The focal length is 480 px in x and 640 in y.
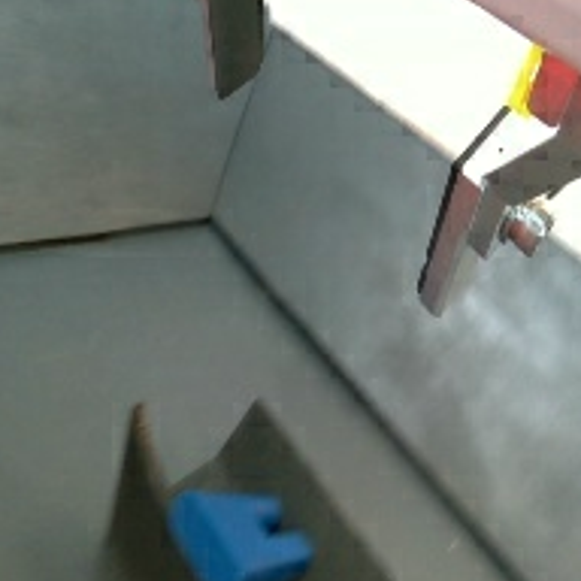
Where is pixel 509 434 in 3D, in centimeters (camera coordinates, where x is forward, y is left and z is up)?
(37.8, -17.5, -8.6)

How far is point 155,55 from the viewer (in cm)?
47.8

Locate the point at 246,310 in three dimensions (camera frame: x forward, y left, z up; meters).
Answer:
(0.449, 0.041, -0.013)

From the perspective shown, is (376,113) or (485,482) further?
(376,113)

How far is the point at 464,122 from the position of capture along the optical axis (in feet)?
1.821

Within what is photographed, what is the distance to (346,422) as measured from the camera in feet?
1.310

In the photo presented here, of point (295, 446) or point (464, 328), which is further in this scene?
point (464, 328)

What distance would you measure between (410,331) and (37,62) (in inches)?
14.38

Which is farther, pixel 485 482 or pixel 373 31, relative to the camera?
pixel 373 31

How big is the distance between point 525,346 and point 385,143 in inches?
8.17

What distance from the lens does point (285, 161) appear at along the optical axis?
52.0 cm

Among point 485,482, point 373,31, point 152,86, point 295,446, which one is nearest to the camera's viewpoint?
point 295,446

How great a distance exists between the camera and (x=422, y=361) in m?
0.413

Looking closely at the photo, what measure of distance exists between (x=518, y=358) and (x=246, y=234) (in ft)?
0.899

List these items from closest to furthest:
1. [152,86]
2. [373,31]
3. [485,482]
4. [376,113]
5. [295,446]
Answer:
1. [295,446]
2. [485,482]
3. [152,86]
4. [376,113]
5. [373,31]

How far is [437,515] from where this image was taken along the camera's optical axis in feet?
1.209

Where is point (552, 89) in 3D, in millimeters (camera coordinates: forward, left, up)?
(87, -49, 28)

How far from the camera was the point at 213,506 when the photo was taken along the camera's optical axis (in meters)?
0.212

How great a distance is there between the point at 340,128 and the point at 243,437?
303 millimetres

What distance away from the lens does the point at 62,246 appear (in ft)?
1.338

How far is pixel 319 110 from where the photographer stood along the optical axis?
0.535 meters

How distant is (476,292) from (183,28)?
1.196ft

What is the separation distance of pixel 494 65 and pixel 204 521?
49.8 centimetres
